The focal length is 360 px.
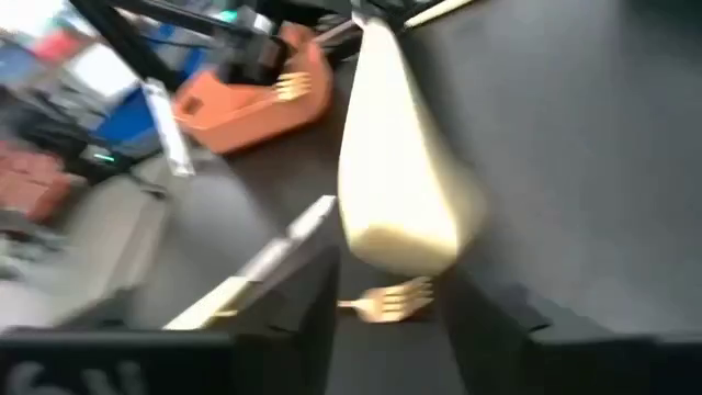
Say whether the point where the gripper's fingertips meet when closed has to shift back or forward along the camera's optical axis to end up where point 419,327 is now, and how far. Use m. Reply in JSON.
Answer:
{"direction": "forward", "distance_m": 0.110}

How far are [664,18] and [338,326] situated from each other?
1.198 ft

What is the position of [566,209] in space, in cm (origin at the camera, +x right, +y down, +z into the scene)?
(13.4, 0.7, 22.5)

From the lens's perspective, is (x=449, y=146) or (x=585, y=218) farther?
(x=449, y=146)

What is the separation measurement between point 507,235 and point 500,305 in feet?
0.59

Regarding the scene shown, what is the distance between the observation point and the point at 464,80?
1.202 ft

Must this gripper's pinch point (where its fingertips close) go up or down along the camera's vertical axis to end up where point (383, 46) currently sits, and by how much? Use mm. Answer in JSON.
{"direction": "up", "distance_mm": 84}

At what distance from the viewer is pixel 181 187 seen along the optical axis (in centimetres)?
51.2

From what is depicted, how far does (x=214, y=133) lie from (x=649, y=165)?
1.435ft

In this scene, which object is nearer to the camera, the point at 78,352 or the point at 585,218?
the point at 78,352

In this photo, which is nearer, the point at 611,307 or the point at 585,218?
the point at 611,307

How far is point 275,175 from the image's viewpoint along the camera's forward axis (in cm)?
41.3

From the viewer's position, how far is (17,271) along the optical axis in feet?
7.51

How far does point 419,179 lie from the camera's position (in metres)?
0.12

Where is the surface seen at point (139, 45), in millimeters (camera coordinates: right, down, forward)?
(-299, -212, 487)

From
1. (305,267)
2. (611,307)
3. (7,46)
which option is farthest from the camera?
(7,46)

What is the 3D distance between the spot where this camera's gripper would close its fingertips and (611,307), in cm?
14.4

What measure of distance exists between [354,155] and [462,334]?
0.06 m

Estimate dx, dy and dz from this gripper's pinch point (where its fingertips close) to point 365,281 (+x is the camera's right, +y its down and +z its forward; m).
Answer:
(-0.003, 0.042, 0.150)

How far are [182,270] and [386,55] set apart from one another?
328mm

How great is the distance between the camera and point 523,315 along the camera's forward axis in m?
0.07

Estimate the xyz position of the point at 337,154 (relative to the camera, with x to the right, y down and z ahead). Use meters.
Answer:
(-0.020, -0.048, 0.383)

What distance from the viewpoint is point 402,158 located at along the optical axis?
4.76 inches

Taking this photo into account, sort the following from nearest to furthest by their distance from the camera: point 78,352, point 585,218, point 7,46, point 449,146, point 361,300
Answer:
1. point 78,352
2. point 585,218
3. point 361,300
4. point 449,146
5. point 7,46

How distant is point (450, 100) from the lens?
356 millimetres

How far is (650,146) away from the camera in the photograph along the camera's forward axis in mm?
227

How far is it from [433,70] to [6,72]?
2.27 m
